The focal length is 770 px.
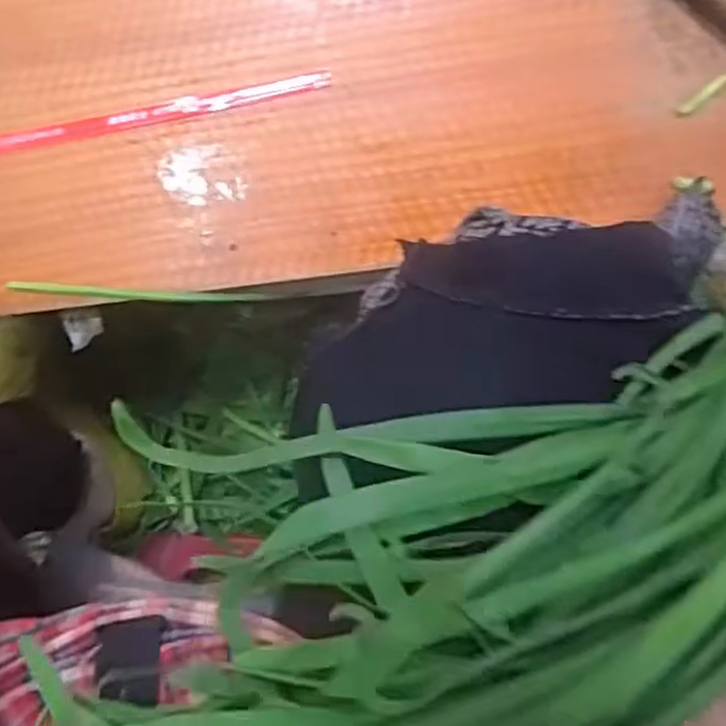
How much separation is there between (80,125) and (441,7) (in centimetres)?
24.3

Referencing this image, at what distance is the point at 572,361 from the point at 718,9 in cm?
23.8

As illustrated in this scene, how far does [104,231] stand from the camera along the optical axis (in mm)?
477

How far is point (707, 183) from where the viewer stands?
1.532ft

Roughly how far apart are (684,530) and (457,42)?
0.982 ft

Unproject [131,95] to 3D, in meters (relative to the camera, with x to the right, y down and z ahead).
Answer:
(-0.150, -0.174, 0.462)

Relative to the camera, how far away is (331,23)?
458mm

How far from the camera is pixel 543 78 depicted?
0.473 meters

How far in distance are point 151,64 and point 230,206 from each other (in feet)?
0.349

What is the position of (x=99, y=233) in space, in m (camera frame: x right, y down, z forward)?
(-0.170, -0.086, 0.477)

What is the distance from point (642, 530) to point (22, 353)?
61.7 centimetres

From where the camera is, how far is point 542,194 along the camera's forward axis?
18.90 inches

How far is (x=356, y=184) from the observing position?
1.552 ft

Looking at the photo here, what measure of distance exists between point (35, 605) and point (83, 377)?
292 millimetres

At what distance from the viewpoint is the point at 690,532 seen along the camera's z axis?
0.318 m

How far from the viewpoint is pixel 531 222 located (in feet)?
1.285

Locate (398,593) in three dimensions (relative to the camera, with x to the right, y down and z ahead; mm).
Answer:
(10, 80, 316)

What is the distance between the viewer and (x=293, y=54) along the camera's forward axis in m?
0.460
